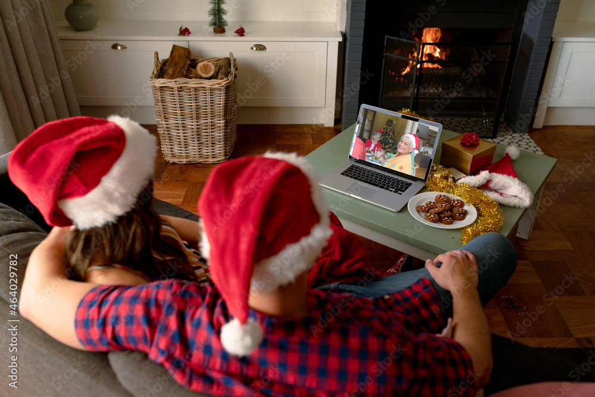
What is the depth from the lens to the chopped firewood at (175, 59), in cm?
255.3
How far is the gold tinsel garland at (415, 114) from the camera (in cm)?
196.6
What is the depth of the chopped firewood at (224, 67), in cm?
258.8
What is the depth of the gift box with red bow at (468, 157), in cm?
173.9
